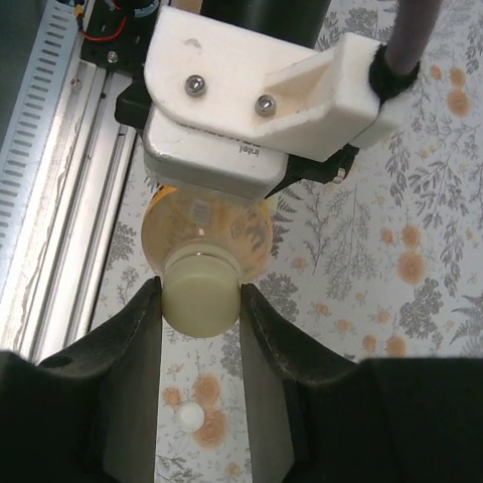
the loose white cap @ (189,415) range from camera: 43 centimeters
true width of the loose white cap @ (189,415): 3 centimeters
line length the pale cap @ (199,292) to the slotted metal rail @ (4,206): 34 centimeters
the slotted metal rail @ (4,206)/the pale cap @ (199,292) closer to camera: the pale cap
